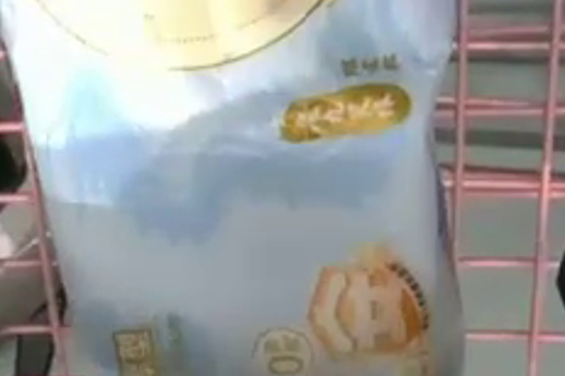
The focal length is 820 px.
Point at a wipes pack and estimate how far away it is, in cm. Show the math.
Position in the image: (238, 218)
Edges: (44, 196), (440, 191)
Apparent size = √((440 − 44)² + (196 − 191)²) = 396 px
Physical size ≈ 6.9 cm
Distance = focal length × physical size / apparent size = 820 × 6.9 / 396 = 14.3 cm
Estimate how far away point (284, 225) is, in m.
0.139
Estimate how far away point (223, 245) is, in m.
0.142
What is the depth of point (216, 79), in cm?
13.5
